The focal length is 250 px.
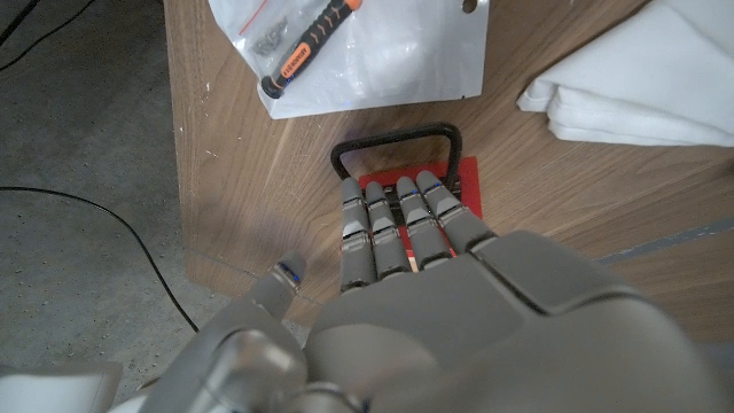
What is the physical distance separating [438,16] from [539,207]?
189mm

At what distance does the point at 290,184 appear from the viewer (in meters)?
0.30

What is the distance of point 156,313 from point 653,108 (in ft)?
2.86

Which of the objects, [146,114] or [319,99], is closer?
[319,99]

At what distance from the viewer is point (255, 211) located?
365 mm

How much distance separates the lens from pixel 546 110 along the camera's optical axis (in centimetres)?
17.4

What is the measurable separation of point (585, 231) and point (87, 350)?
0.90 metres

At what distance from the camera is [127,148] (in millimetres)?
739

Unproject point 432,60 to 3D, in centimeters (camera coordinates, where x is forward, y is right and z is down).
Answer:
(16.8, 4.7, -9.2)

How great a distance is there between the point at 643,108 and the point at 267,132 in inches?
10.91

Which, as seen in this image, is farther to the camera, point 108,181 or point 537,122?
point 108,181

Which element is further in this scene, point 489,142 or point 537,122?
point 489,142

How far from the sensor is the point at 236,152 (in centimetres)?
28.4

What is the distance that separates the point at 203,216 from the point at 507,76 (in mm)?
434

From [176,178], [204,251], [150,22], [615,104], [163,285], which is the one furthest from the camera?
[150,22]

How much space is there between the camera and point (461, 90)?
17.3 cm

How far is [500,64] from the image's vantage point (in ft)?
0.55

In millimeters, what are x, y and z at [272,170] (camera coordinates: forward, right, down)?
(293, -102, -45)

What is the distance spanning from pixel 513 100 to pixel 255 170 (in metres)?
0.26

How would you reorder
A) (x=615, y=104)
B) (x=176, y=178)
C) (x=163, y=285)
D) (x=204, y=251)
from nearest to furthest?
(x=615, y=104)
(x=204, y=251)
(x=163, y=285)
(x=176, y=178)

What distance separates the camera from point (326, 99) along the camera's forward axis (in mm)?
207

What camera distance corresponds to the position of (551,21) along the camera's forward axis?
147mm

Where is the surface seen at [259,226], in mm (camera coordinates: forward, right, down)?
(394, -157, 19)
